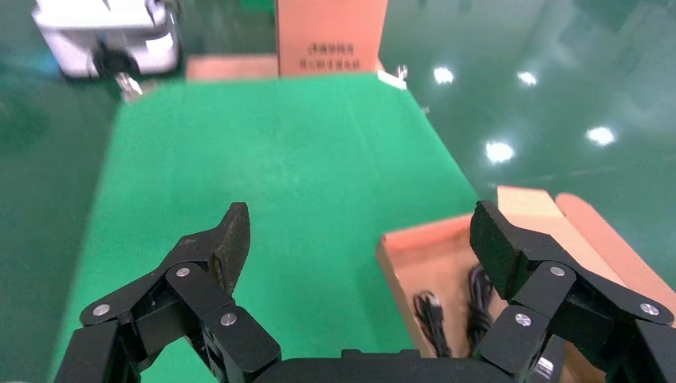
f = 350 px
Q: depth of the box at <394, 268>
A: 45 centimetres
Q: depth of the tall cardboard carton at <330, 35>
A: 136 centimetres
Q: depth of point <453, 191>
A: 60 centimetres
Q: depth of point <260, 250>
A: 49 centimetres
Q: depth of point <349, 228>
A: 53 centimetres
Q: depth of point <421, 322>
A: 43 centimetres
